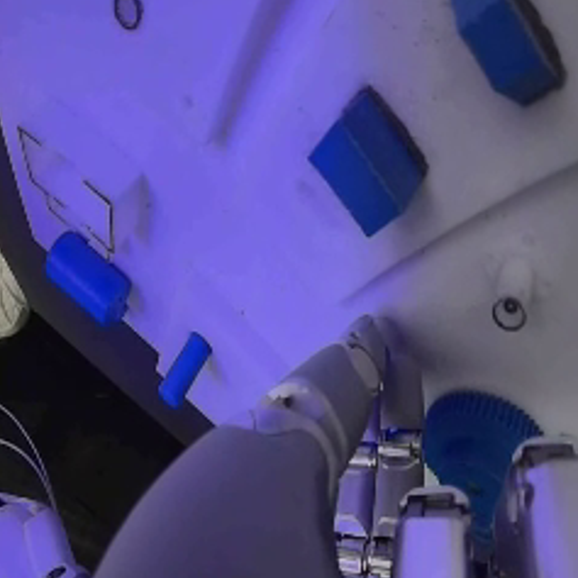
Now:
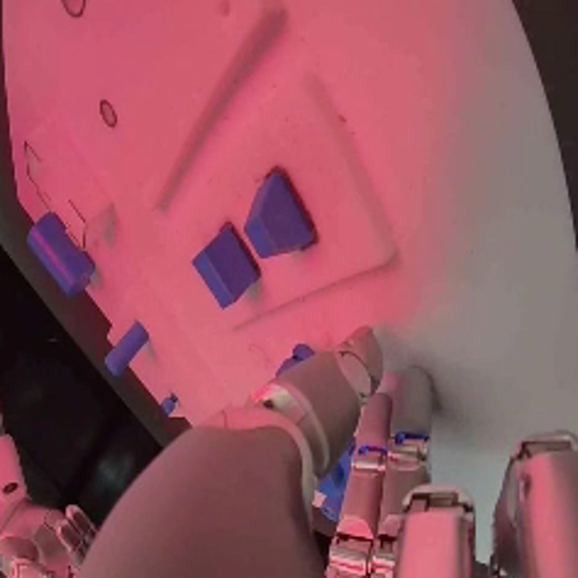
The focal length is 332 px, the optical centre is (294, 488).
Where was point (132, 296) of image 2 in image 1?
[183, 302]
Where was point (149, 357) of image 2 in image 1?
[214, 377]
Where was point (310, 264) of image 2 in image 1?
[538, 130]
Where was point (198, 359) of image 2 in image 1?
[283, 364]
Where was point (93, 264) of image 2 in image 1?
[127, 279]
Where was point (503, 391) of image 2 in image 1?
out of view
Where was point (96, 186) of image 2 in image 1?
[118, 154]
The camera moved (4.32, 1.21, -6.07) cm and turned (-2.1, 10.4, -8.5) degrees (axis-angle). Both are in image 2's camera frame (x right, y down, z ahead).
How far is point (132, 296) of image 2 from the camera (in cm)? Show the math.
Same point in image 1: (183, 302)
Lens distortion: too large to triangulate
Estimated depth ≈ 22.3 cm
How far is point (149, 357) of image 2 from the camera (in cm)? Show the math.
Same point in image 1: (214, 377)
Lens distortion: too large to triangulate
Estimated depth ≈ 27.5 cm
